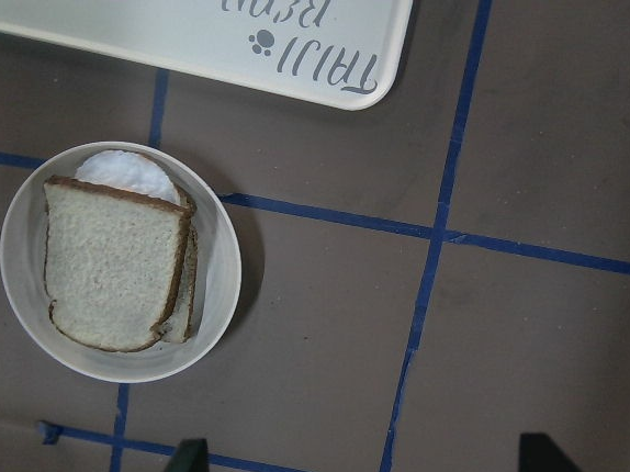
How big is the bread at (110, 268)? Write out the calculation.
True size ≈ 10.7 cm
Edges: (46, 256), (179, 281)
Size in pixels = √((179 - 46)² + (281 - 256)²) = 135 px
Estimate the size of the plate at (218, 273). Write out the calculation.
True size ≈ 19.9 cm
Edges: (0, 262), (240, 262)
Size in pixels = 240 - 0 = 240 px
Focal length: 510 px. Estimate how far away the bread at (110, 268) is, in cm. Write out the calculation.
Distance from the camera = focal length × true size / size in pixels = 510 × 10.7 / 135 = 40.4 cm
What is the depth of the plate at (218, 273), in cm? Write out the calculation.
Distance from the camera = focal length × true size / size in pixels = 510 × 19.9 / 240 = 42.3 cm
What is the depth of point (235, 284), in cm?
41.3
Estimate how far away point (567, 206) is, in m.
0.417
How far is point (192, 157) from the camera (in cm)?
42.5
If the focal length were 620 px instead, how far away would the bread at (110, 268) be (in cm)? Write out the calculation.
Distance from the camera = focal length × true size / size in pixels = 620 × 10.7 / 135 = 49.1 cm
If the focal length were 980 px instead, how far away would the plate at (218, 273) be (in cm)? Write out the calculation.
Distance from the camera = focal length × true size / size in pixels = 980 × 19.9 / 240 = 81.3 cm
